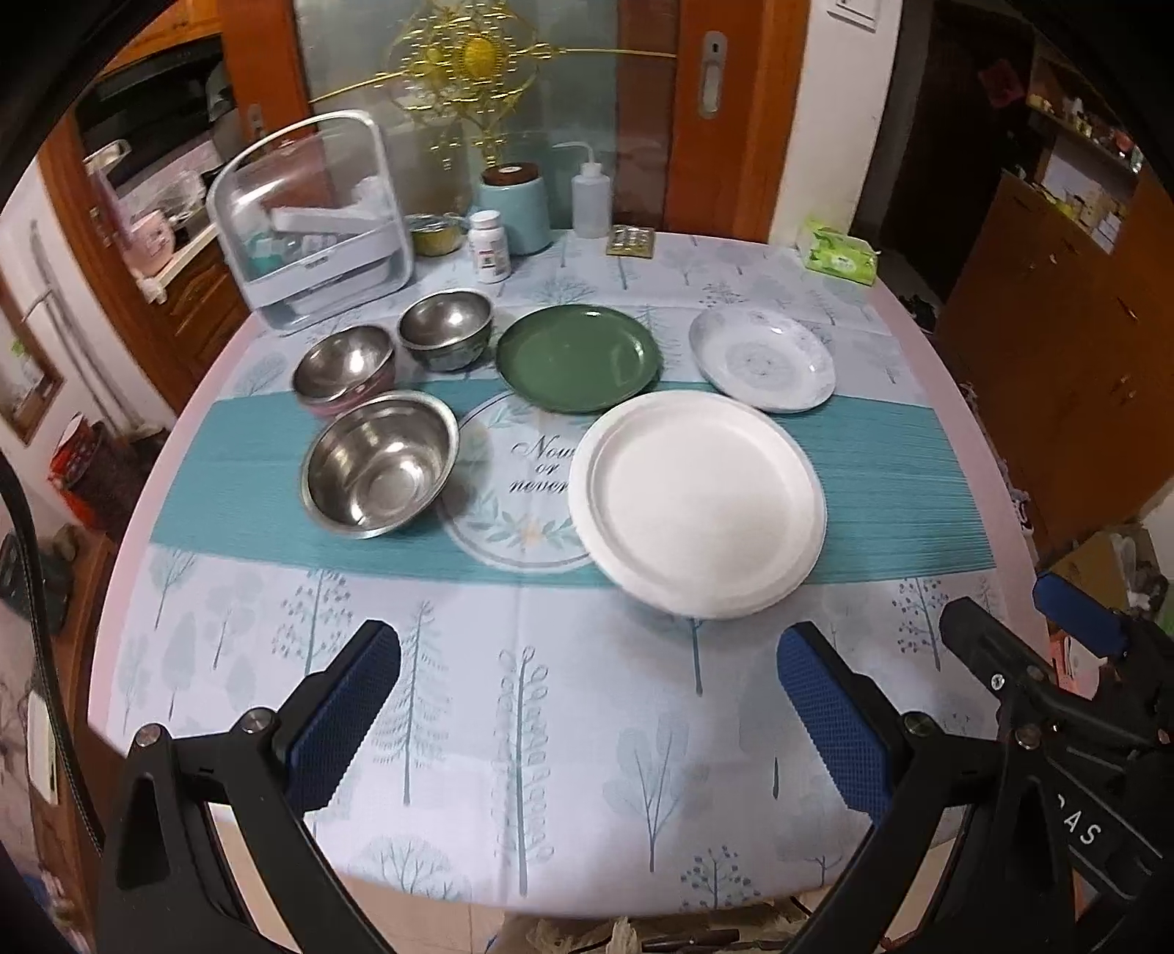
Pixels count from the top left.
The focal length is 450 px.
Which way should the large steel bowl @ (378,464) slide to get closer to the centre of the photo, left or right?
right
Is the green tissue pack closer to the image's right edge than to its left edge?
yes
